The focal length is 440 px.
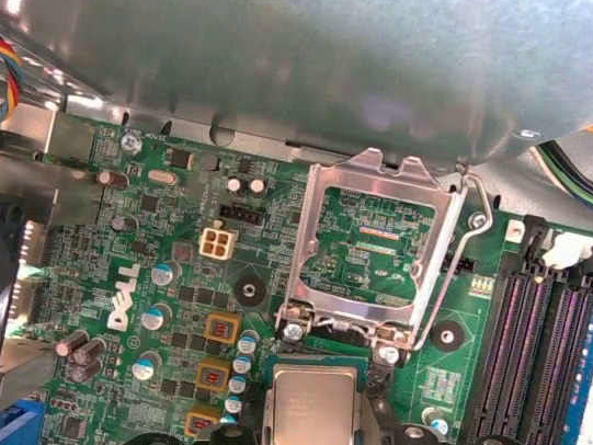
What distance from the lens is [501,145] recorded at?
10.5cm

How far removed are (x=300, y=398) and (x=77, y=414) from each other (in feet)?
0.289

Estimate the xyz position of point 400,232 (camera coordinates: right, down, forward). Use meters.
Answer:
(0.038, 0.004, 0.160)

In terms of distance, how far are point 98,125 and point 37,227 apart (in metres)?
0.045

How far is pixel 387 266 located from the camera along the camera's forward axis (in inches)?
6.32

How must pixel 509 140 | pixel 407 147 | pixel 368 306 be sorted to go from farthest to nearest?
pixel 368 306, pixel 407 147, pixel 509 140

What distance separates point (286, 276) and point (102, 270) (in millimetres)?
71

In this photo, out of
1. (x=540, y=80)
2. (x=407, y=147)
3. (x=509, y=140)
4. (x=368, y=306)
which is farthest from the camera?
(x=368, y=306)

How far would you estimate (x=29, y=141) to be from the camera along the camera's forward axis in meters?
0.136

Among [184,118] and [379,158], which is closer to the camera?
[379,158]

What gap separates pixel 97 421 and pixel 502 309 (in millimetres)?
157

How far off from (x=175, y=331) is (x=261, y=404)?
0.042m

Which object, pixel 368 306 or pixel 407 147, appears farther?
pixel 368 306

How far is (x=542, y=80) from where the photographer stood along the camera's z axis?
6.6 cm

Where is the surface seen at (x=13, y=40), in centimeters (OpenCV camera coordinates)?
(-7.4, -4.8, 11.2)

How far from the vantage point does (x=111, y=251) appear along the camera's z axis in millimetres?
164

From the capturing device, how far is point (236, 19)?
2.74 inches

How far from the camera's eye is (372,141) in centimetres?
13.5

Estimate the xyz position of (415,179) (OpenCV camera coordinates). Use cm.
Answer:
(3.6, -1.3, 13.3)

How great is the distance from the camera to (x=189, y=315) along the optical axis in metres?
0.162

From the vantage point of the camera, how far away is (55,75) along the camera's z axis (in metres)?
0.140

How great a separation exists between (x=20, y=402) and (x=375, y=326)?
13.7 centimetres

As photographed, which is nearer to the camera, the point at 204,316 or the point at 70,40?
the point at 70,40
